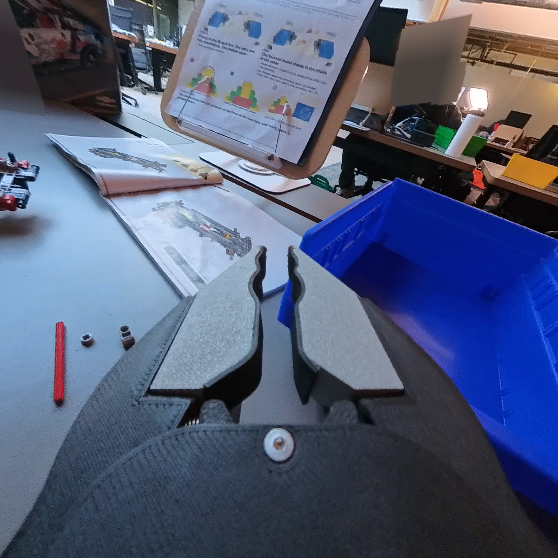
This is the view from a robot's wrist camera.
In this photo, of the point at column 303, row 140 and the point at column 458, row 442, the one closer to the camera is the point at column 458, row 442.
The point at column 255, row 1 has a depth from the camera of 0.410 m.
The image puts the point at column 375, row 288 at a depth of 0.317 m.
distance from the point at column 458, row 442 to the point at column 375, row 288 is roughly 0.275 m
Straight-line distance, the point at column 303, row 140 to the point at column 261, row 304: 0.294 m.
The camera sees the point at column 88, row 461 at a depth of 0.051 m.
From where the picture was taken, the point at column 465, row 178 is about 2.576 m away.
